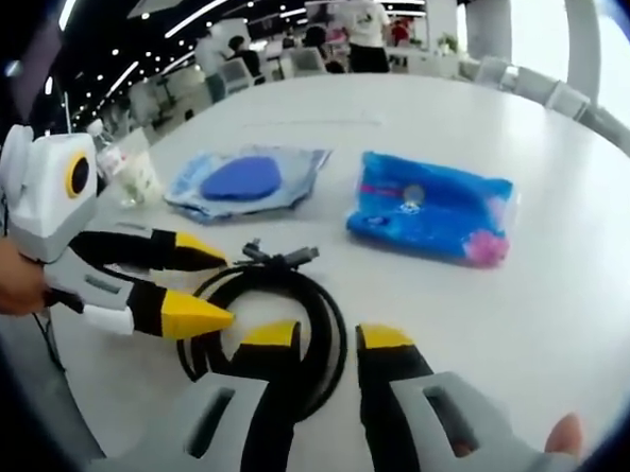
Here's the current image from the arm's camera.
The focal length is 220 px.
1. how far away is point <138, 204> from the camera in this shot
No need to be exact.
31 cm.
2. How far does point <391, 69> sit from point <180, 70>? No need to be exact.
436 cm.
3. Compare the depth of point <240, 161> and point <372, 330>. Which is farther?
Point <240, 161>.
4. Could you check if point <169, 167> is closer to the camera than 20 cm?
No.
